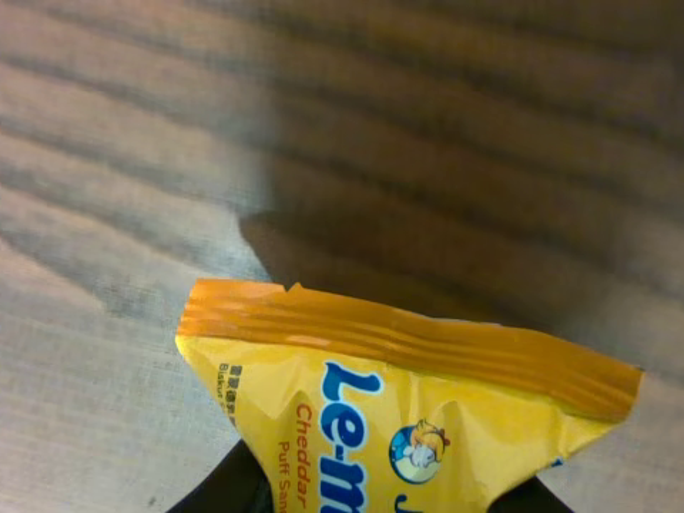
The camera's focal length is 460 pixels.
**Question:** How far off is point [468, 37] from point [251, 428]?
A. 10.1 centimeters
B. 6.6 centimeters
**Answer:** B.

**Question:** How far off is point [298, 120] from point [613, 436]?
A. 66.3 centimeters
B. 34.1 centimeters
C. 17.6 centimeters
D. 9.0 centimeters
**Answer:** D.

**Question:** How far off is point [441, 254] from point [529, 61]?
A. 16.6 centimeters
B. 7.6 centimeters
C. 36.3 centimeters
D. 3.5 centimeters
**Answer:** D.

